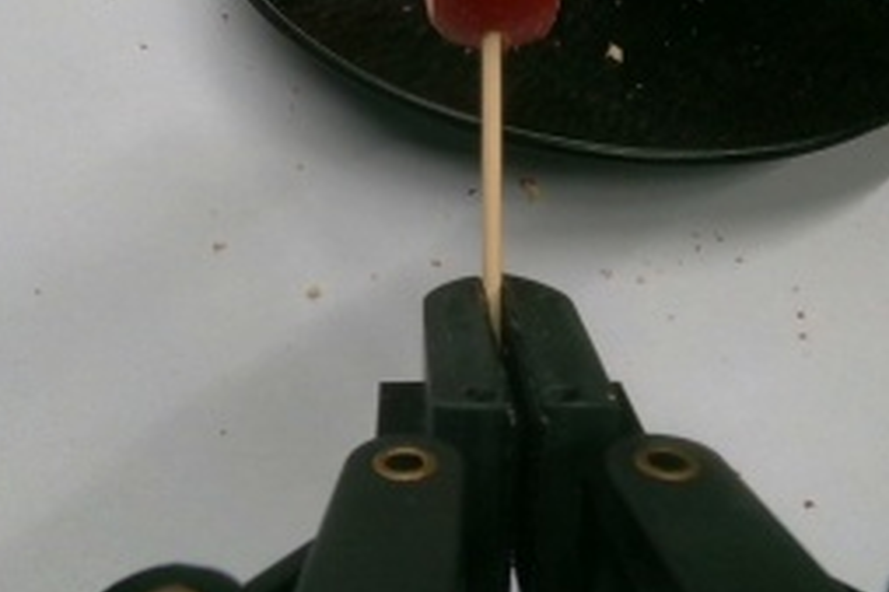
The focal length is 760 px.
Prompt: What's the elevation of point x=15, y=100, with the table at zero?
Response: 0.0 centimeters

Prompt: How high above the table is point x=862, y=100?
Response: 2.0 centimeters

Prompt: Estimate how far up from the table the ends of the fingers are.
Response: 3.5 centimeters

